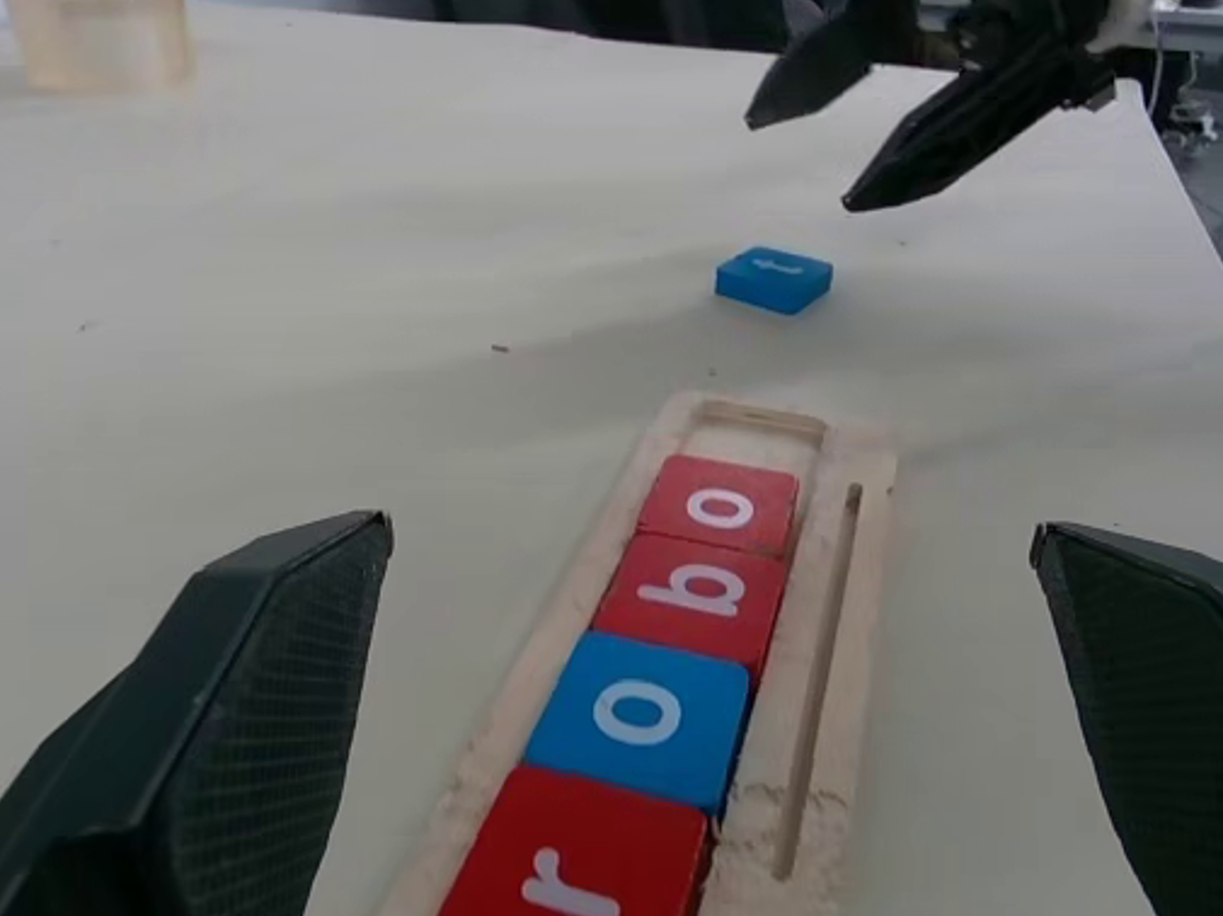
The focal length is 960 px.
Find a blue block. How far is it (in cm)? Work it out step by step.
Pixel: (645, 718)
Edges: (554, 692), (736, 742)
Size in pixels = √((736 - 554)² + (742 - 692)²) = 189 px
Actual size ≈ 2.9 cm
Depth = focal length · actual size / size in pixels = 960 · 2.9 / 189 = 14.7 cm
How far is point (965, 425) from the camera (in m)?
0.247
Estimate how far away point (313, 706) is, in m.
0.080
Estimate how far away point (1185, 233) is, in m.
0.341
